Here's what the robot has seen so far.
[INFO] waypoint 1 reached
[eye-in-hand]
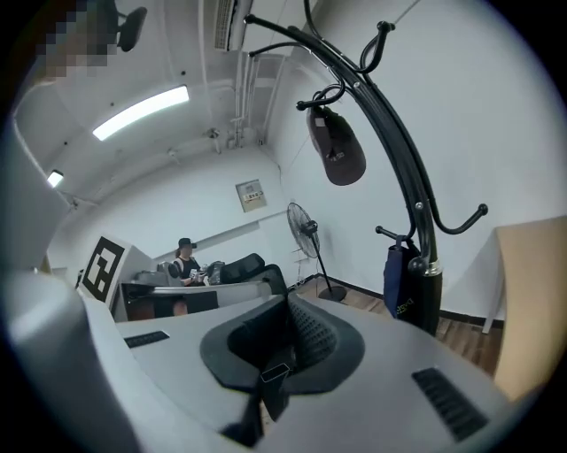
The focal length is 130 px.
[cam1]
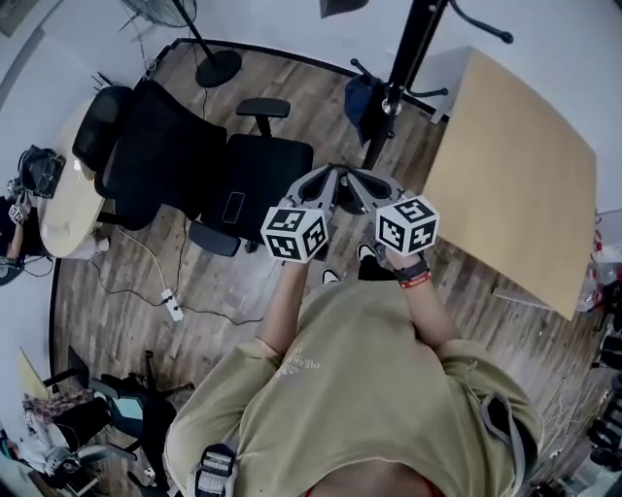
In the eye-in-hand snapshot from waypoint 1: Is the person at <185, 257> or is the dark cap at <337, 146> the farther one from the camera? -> The person
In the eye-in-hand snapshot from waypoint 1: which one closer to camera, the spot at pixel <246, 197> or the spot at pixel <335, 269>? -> The spot at pixel <335, 269>
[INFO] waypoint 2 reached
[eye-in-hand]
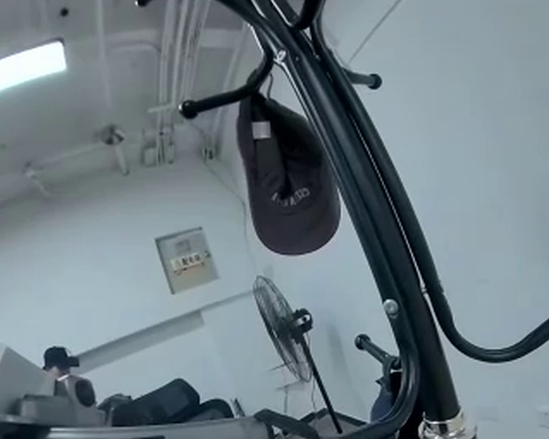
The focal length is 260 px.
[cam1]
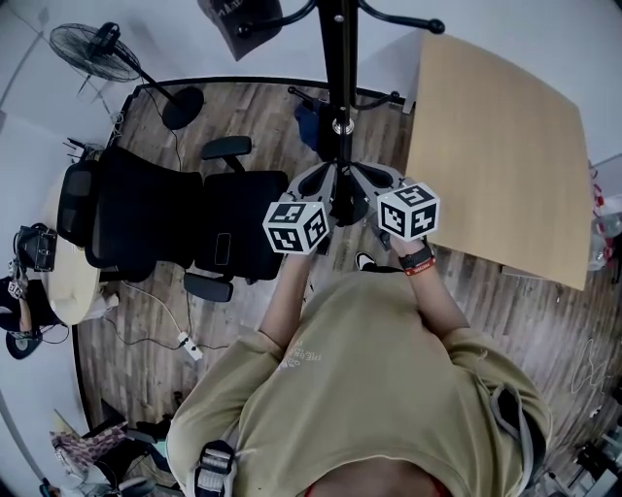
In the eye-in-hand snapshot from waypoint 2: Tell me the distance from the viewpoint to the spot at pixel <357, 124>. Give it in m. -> Around 0.24m
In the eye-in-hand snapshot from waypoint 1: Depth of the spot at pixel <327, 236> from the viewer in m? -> Around 2.19m
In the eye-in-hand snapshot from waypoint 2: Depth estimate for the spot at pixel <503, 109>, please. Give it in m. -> Around 0.78m
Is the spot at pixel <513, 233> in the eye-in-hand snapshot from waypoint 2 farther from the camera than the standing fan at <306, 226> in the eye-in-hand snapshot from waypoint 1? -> No
